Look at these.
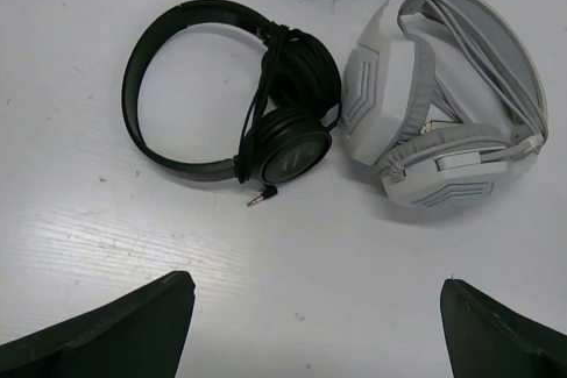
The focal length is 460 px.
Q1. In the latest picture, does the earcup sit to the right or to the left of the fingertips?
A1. right

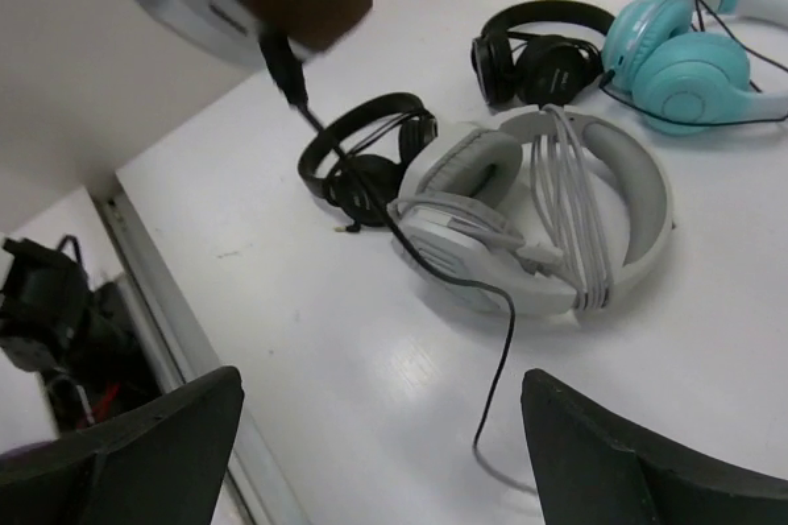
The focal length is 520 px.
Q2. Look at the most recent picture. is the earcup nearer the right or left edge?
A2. right

